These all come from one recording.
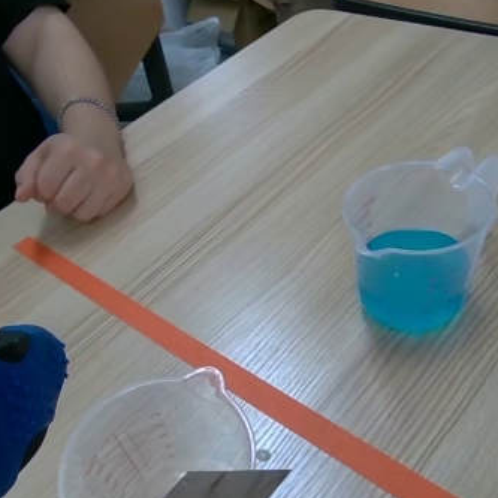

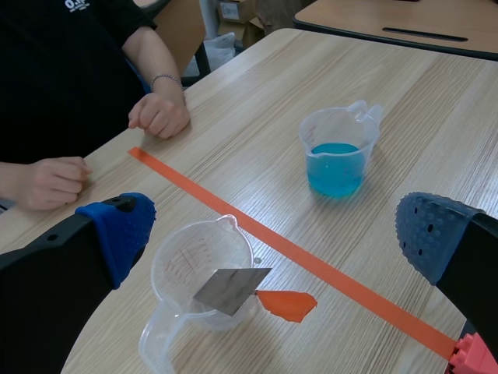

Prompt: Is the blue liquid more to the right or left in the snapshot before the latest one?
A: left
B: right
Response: B: right

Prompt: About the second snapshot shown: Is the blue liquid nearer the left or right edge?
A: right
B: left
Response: A: right

